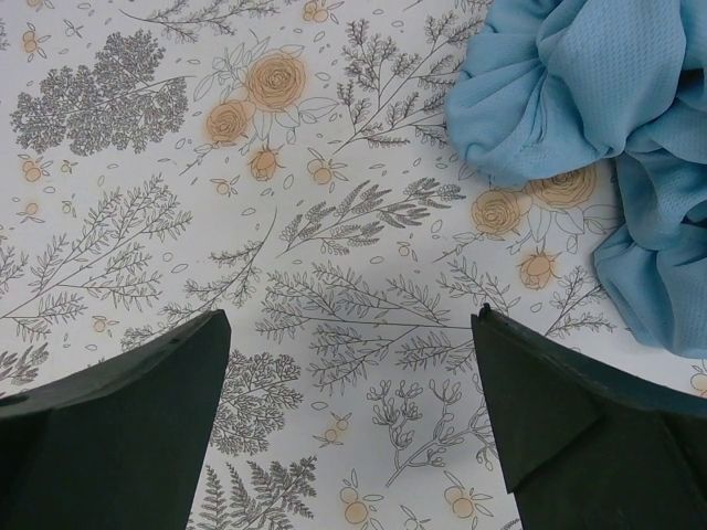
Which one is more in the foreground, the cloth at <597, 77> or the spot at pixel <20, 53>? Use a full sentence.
From the camera's viewpoint, the closer of the cloth at <597, 77> and the spot at pixel <20, 53> is the cloth at <597, 77>.
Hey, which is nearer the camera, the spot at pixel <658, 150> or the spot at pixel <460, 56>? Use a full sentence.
Out of the spot at pixel <658, 150> and the spot at pixel <460, 56>, closest to the camera is the spot at pixel <658, 150>.
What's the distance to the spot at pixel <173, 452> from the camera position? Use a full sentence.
The spot at pixel <173, 452> has a depth from the camera of 0.104m.
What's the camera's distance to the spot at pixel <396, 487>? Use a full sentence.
From where the picture was taken, the spot at pixel <396, 487> is about 0.231m away.
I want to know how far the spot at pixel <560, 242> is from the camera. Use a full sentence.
In camera coordinates, the spot at pixel <560, 242> has a depth of 0.233m.
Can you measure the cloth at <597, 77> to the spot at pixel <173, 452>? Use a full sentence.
The cloth at <597, 77> and the spot at pixel <173, 452> are 0.188m apart.
